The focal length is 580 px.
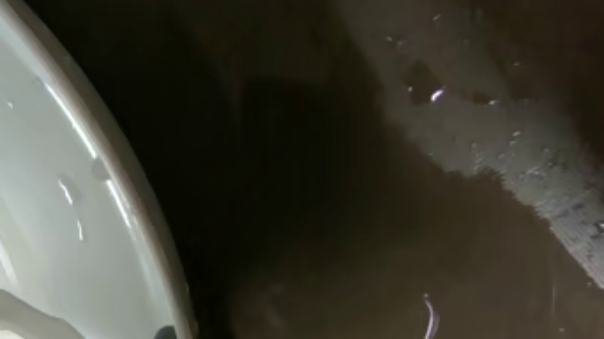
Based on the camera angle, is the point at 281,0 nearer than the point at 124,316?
Yes

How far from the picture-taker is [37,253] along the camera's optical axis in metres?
0.099

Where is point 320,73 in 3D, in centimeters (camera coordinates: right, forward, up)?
(0.2, 8.3, 1.4)

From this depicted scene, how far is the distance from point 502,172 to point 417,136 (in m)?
0.012

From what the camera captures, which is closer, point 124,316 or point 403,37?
point 403,37

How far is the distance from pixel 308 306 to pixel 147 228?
29 mm

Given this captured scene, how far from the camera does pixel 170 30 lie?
0.272 feet

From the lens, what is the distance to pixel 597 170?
0.083 metres

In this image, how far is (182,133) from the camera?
8.8 cm

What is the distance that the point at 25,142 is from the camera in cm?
9.1

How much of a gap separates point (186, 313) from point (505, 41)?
0.064m

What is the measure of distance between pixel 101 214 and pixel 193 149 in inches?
0.82

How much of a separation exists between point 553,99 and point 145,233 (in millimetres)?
63

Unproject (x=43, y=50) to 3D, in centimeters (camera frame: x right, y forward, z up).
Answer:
(-4.1, 8.5, 1.9)

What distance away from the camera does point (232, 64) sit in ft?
0.274

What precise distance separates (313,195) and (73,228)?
4.2 centimetres

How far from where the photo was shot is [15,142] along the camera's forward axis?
0.092m

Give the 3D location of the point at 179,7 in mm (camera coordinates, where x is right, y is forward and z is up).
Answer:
(-18, 82, 24)

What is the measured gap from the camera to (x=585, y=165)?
0.083 metres

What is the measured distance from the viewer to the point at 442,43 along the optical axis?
0.262 feet
